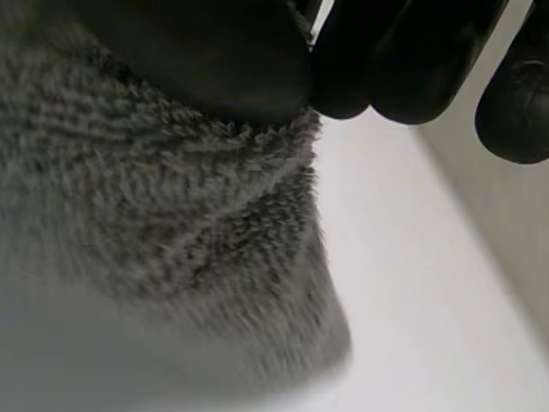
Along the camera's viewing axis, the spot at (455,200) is 23.0 inches out.
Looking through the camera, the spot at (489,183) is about 24.7 inches away.
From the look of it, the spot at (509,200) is 24.4 inches from the camera.
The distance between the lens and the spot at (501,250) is 23.7 inches.
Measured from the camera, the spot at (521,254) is 24.4 inches away.
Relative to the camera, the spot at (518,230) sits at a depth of 24.4 inches.
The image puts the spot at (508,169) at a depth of 24.2 inches.
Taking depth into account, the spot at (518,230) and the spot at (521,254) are 1.0 inches apart.
